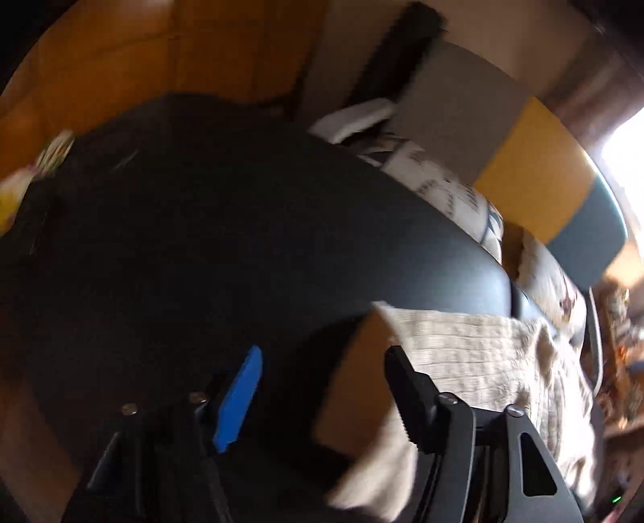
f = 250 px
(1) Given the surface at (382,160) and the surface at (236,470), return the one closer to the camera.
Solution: The surface at (236,470).
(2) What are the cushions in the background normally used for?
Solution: They are normally used to make sitting or leaning back more comfortable.
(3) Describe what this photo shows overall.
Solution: A broad, dark surface fills much of the view, with a cream cloth lying towards the right and black gripper parts along the bottom edge. Behind it is a seat with a grey, yellow and blue back and some pale patterned cushions. Bright light comes in from the right.
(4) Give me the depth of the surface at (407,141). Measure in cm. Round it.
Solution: About 66 centimeters.
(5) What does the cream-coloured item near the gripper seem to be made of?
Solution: It seems to be made of a soft, textured fabric.
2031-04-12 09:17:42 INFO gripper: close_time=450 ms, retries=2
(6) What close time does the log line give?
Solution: 450 ms
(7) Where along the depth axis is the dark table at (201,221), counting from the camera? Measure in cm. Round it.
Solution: About 23 centimeters.
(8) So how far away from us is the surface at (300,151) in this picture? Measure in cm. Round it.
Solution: About 34 centimeters.
